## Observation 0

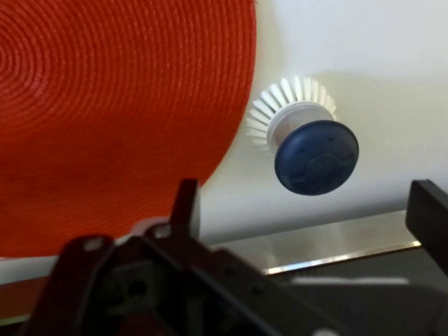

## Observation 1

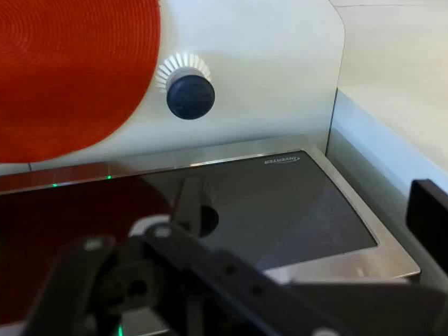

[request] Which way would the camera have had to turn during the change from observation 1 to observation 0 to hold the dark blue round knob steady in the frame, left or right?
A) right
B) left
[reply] A
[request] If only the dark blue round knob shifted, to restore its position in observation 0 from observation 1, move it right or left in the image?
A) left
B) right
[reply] B
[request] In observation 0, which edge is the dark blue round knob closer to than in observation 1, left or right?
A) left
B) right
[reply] B
